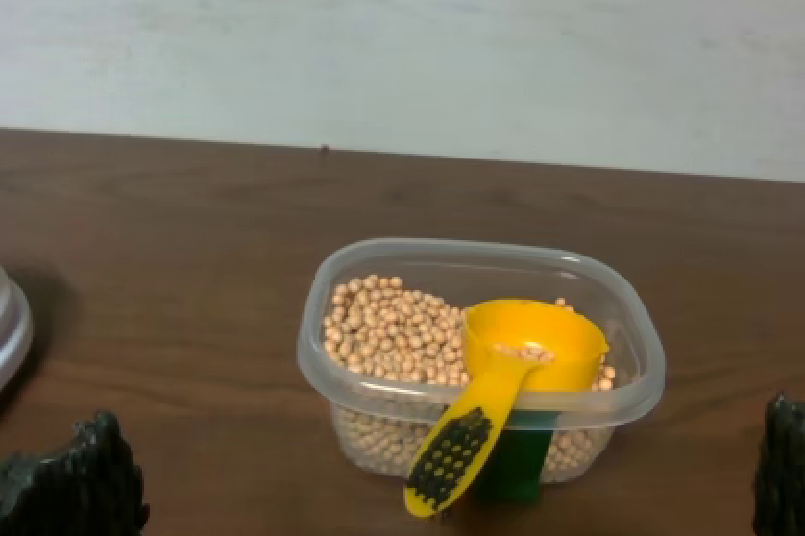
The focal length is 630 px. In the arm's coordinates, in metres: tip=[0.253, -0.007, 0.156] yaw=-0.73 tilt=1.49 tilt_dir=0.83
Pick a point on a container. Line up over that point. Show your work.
Container: at (385, 412)
Going straight down, the gripper lands: below the picture
Offset right in the picture ≈ -0.012 m
Offset up in the picture ≈ 0.112 m
Picture right, in the arm's axes = (cos(yaw), sin(yaw)) = (cos(-0.73), sin(-0.73)) = (0.745, -0.667)
Picture up, in the arm's axes = (-sin(yaw), cos(yaw)) = (0.667, 0.745)
Move = offset right × picture right + offset up × picture up = -0.012 × (0.745, -0.667) + 0.112 × (0.667, 0.745) = (0.066, 0.091) m
New position = tip + move = (0.253, -0.007) + (0.066, 0.091) = (0.319, 0.084) m
Length of the move = √(0.066² + 0.091²) = 0.112 m
Lined up before the move (within 0.02 m)? 0.112 ≥ 0.02, so no
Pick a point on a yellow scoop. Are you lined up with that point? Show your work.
Yellow scoop: at (508, 325)
Going straight down, the gripper lands: below the picture
Offset right in the picture ≈ 0.044 m
Offset up in the picture ≈ 0.189 m
Picture right, in the arm's axes = (cos(yaw), sin(yaw)) = (cos(-0.73), sin(-0.73)) = (0.745, -0.667)
Picture up, in the arm's axes = (-sin(yaw), cos(yaw)) = (0.667, 0.745)
Move = offset right × picture right + offset up × picture up = 0.044 × (0.745, -0.667) + 0.189 × (0.667, 0.745) = (0.159, 0.111) m
New position = tip + move = (0.253, -0.007) + (0.159, 0.111) = (0.412, 0.104) m
Length of the move = √(0.159² + 0.111²) = 0.194 m
Lined up (within 0.02 m)? 0.194 ≥ 0.02, so no
